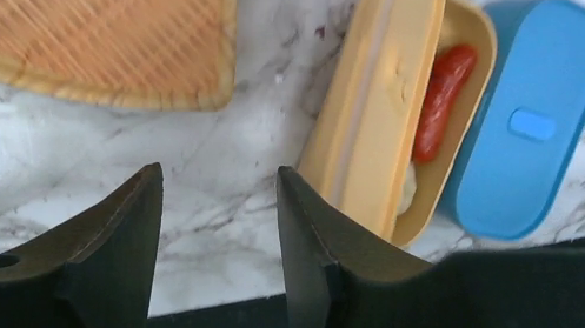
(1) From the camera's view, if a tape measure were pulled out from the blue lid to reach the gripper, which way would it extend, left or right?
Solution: left
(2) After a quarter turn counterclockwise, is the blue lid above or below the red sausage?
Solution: above
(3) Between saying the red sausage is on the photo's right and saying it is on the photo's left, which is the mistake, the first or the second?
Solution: the second
